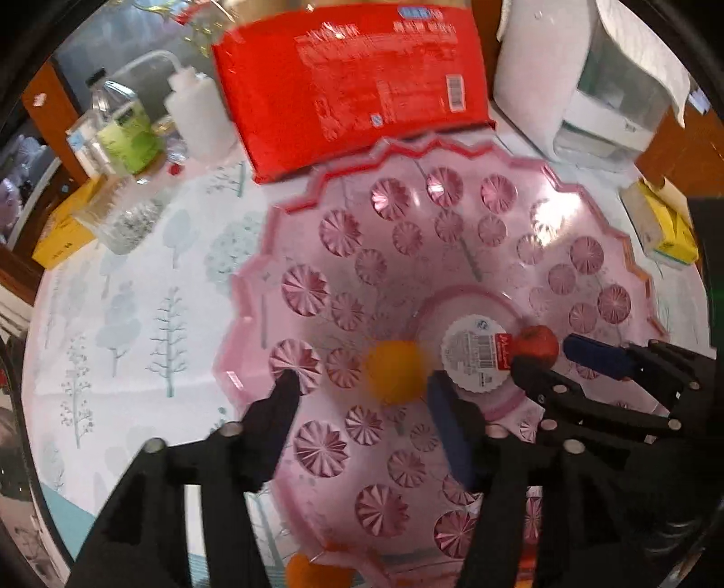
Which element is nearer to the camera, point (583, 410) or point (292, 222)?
point (583, 410)

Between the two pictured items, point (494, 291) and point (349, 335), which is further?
point (494, 291)

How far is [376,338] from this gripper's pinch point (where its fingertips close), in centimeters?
4.7

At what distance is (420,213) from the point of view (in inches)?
7.33

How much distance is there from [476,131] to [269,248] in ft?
1.011

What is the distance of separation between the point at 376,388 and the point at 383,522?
3.08 inches

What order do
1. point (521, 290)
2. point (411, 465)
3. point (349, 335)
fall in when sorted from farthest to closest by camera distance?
point (521, 290), point (349, 335), point (411, 465)

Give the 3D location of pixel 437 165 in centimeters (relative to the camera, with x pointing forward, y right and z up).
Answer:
(17.4, 5.5, 10.0)

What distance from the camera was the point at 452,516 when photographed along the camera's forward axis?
106 mm

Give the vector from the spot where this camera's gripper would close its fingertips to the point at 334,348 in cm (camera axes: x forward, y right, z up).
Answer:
(2.4, -1.4, 1.1)

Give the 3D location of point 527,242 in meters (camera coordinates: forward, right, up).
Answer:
(0.182, 0.129, 0.049)

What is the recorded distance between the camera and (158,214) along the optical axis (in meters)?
0.249

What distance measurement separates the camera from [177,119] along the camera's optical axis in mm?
211

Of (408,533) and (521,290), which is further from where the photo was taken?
(521,290)

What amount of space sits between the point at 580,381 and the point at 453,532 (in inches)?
5.21

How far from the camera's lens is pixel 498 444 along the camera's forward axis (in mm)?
68

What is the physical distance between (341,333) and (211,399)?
0.108 metres

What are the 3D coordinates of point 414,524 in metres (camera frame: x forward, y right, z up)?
(0.100, 0.026, -0.104)

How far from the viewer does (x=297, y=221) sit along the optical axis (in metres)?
0.149

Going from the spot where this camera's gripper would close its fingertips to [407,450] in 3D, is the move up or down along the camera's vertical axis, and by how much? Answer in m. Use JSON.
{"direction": "down", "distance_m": 0.046}

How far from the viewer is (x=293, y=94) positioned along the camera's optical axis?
0.573ft

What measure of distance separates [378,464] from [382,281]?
113mm

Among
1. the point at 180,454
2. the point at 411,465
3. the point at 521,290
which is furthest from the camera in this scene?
the point at 521,290

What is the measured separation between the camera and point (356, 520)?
9.5 cm

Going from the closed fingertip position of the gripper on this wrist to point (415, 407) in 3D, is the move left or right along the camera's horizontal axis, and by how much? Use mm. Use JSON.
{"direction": "right", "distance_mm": 34}

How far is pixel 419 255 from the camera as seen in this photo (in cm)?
19.1

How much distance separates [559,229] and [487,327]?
9.9 cm
